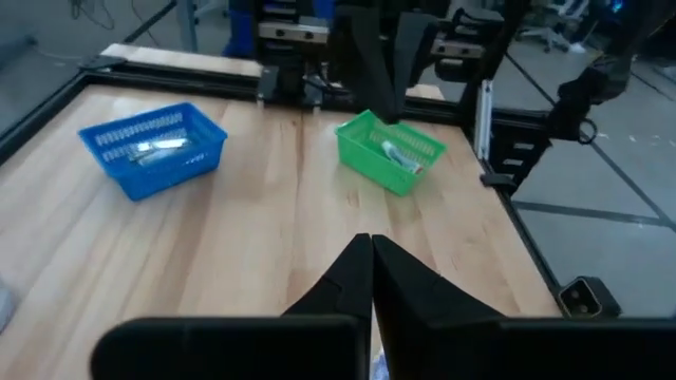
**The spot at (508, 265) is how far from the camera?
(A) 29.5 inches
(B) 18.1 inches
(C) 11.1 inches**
B

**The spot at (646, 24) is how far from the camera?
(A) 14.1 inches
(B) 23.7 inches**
B

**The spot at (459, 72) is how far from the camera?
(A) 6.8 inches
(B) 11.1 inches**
B

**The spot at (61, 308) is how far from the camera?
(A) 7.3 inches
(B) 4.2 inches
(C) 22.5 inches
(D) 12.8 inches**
D

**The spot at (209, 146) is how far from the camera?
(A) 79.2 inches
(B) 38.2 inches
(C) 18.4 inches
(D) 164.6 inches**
C

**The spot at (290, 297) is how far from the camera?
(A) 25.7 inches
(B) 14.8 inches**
B

